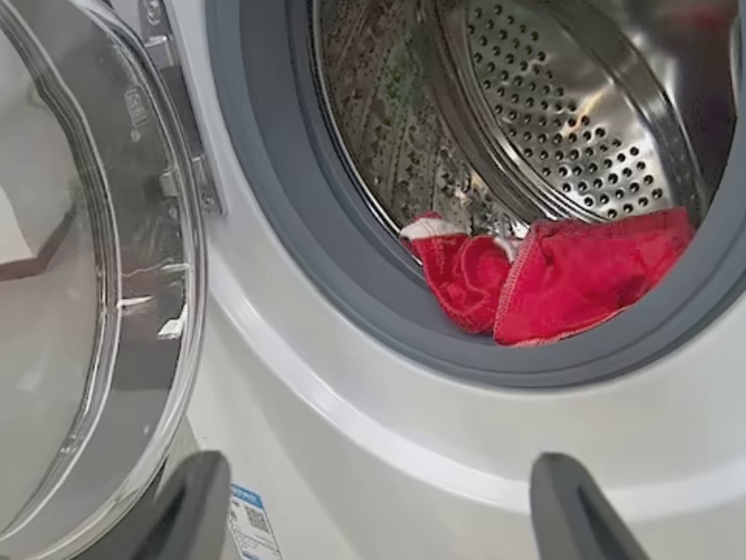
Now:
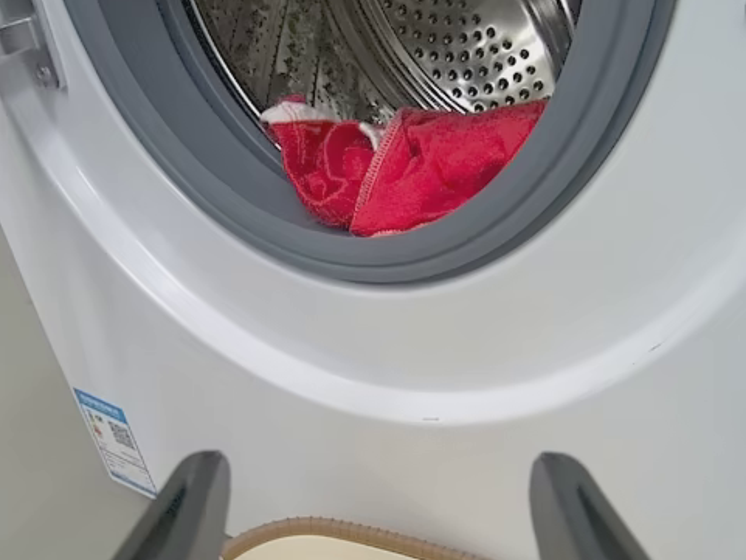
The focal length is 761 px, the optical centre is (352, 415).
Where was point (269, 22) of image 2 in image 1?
[391, 135]
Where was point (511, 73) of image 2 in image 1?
[620, 169]
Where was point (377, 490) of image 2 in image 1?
out of view
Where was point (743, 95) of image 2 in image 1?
out of view
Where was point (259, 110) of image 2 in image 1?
[397, 226]
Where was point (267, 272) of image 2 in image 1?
[411, 374]
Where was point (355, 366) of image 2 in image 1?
[496, 462]
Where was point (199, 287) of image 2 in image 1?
[343, 387]
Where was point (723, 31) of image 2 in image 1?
out of view
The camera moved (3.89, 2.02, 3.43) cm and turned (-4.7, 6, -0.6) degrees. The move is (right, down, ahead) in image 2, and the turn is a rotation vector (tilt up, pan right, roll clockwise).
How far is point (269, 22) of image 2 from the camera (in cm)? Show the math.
In image 1: (391, 135)
Lens distortion: small
Without the rotation = (391, 135) rotated by (4.7, -6, 0.6) degrees = (315, 62)
Disparity in x = 315 − 269 = 46 px
Pixels from centre = 315 − 352 = -37 px
Depth = (focal length × move right − pixels from centre × move ahead) / disparity = (761 × 3.89 − (-37) × 3.43) / 46 = (2960.29 − (-126.91)) / 46 = 3087.2 / 46 = 67.1 cm
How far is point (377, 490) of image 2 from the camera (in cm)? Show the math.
In image 1: out of view, so can't triangulate
Estimated depth ≈ 50.2 cm
